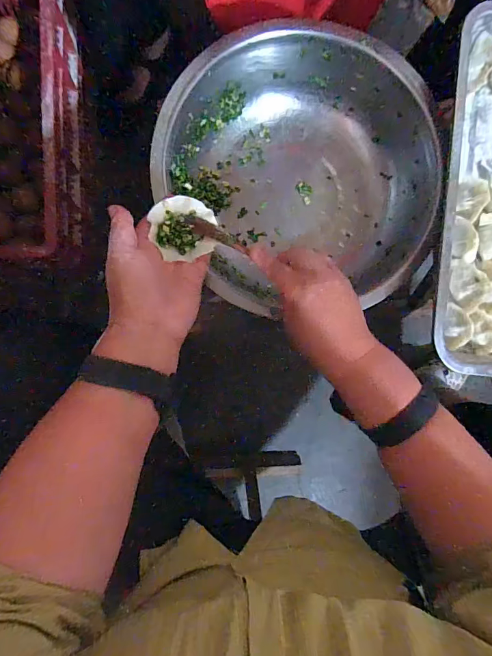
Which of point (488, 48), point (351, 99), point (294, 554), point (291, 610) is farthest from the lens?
point (351, 99)

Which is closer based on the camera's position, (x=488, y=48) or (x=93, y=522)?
(x=93, y=522)

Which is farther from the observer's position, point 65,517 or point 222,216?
point 222,216

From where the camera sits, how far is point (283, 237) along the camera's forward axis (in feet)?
1.804

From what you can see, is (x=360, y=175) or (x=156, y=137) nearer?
(x=156, y=137)

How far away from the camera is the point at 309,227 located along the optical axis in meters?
0.554

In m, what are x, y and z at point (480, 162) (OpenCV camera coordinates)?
(0.278, -0.196, 0.452)

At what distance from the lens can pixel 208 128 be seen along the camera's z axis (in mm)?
505

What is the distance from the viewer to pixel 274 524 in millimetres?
388

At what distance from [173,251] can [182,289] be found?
0.182 ft

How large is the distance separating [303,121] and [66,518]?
54.3 cm

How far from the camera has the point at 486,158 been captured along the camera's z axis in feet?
1.485

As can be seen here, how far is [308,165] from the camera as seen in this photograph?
1.808 ft

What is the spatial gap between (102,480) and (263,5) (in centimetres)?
64.6

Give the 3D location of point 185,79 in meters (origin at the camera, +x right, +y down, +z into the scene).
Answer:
(-0.068, -0.279, 0.429)

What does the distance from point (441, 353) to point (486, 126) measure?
0.932 feet

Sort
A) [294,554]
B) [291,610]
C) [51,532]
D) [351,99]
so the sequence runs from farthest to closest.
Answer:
[351,99] → [294,554] → [51,532] → [291,610]

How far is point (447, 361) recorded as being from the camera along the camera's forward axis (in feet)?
1.321

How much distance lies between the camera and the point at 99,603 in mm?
294

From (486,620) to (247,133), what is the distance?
56.5cm

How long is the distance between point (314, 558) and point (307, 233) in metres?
0.404

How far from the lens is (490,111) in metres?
0.453

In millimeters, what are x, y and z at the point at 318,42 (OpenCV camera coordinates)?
(87, -344, 460)
